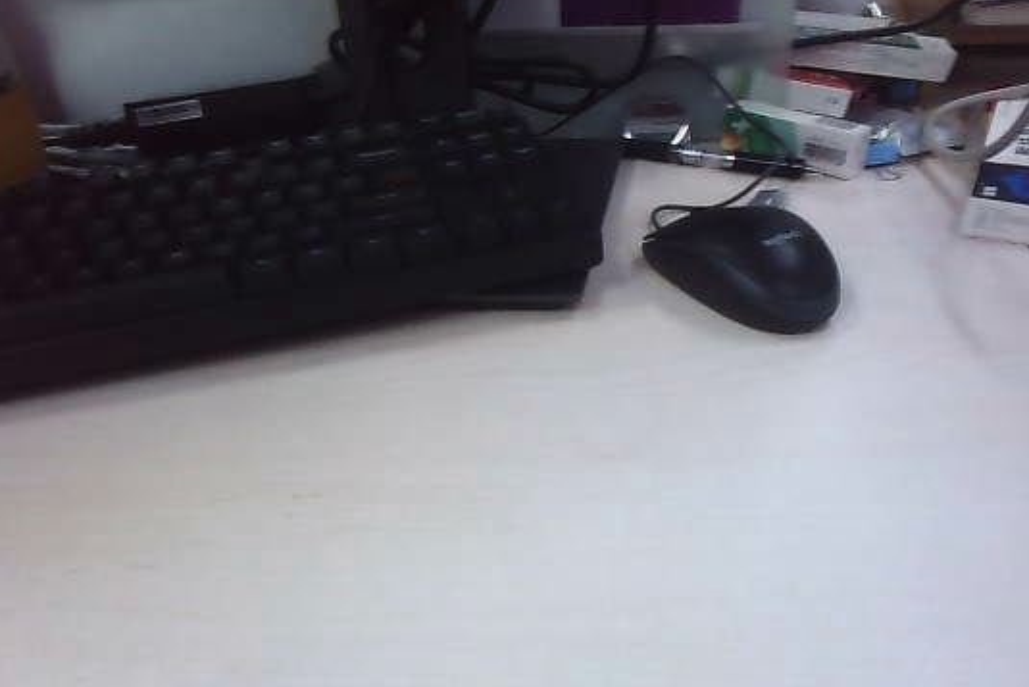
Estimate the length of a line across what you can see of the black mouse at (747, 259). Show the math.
True span ≈ 5.8 cm
Opposite edges: (719, 310), (777, 208)
Apparent span = √((777 - 719)² + (310 - 208)²) = 117 px
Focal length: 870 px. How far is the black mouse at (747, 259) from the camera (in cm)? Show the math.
Depth = focal length × true span / apparent span = 870 × 5.8 / 117 = 43.1 cm
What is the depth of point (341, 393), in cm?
37.3
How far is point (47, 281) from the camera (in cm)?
37.6
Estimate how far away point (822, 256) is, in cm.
39.3
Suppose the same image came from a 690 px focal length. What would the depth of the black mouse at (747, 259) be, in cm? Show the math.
Depth = focal length × true span / apparent span = 690 × 5.8 / 117 = 34.2 cm
